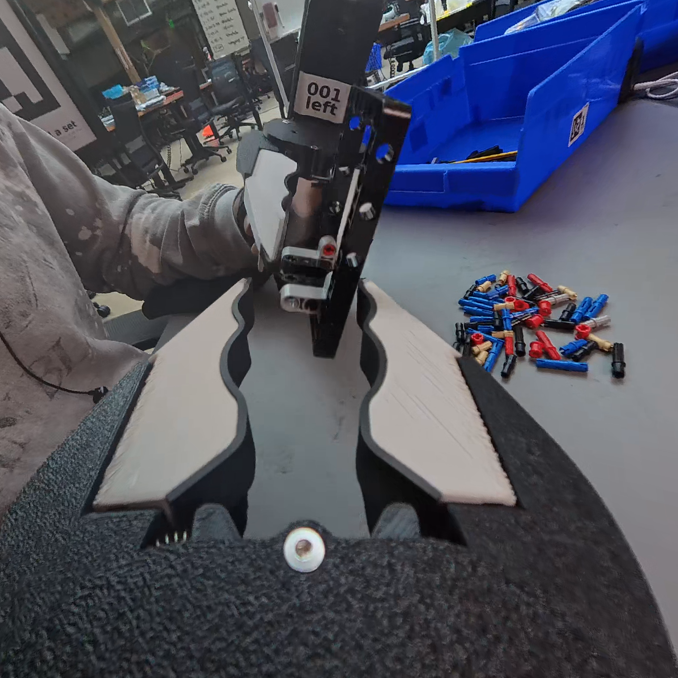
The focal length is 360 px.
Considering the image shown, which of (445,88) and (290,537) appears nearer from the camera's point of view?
(290,537)

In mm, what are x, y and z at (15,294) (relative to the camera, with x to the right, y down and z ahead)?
(-222, -32, 224)

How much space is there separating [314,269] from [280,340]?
0.176 m

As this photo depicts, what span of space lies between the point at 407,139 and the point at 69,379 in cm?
47.5

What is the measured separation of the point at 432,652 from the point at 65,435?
279 mm

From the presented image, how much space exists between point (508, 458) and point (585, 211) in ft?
1.082

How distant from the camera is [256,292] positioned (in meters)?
0.374

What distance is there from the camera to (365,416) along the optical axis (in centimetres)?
8.1

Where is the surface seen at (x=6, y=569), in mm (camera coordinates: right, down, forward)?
(-49, 33, 51)

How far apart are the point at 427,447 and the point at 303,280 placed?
0.083m

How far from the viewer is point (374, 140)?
93 mm

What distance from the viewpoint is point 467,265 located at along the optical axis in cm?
30.9

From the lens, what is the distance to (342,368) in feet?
0.865

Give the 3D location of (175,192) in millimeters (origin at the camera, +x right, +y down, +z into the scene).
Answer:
(-1712, -1539, 3490)

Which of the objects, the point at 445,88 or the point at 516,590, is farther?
the point at 445,88

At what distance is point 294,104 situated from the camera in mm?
246

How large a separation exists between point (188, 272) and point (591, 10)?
58.2 cm

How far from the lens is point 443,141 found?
0.534 meters

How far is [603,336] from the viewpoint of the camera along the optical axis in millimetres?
226

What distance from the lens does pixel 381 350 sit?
9.9cm
